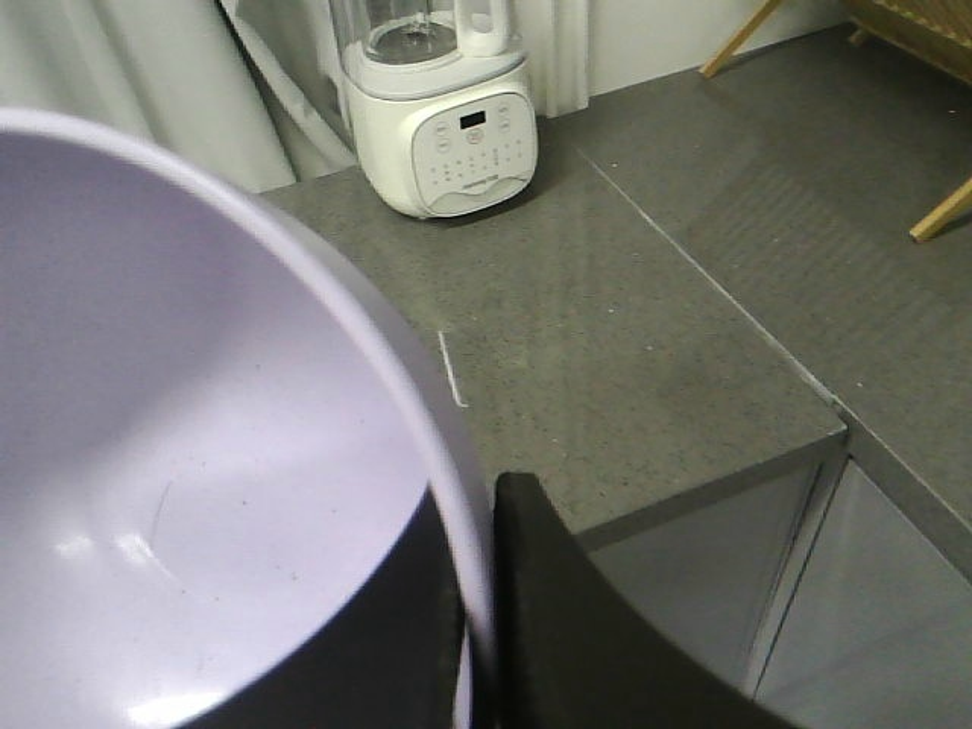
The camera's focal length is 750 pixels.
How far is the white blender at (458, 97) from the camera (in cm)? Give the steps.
Physical size ≈ 20.8 cm
Edge pixels: (350, 115), (527, 86)
Size in pixels = √((527 − 350)² + (115 − 86)²) = 179 px
Distance = focal length × physical size ÷ size in pixels = 750 × 20.8 ÷ 179 = 87.2 cm
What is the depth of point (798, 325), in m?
0.719
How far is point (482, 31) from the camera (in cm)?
81.4
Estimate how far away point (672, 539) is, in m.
0.683
